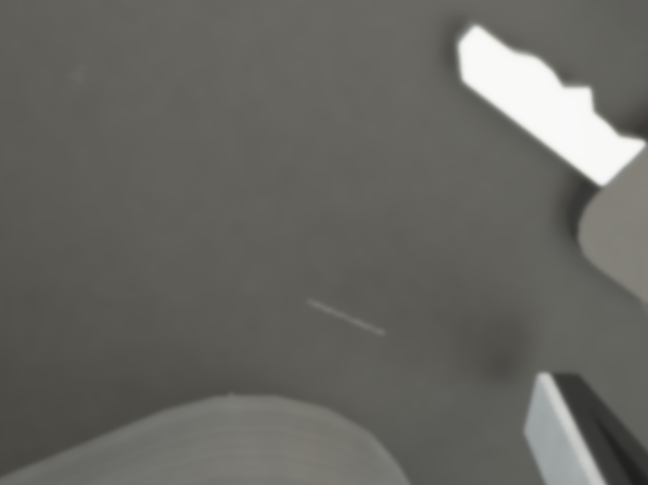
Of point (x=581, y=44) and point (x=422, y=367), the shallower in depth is point (x=581, y=44).
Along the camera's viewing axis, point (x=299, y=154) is 0.091 m out.
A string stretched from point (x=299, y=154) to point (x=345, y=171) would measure 0.006 m.
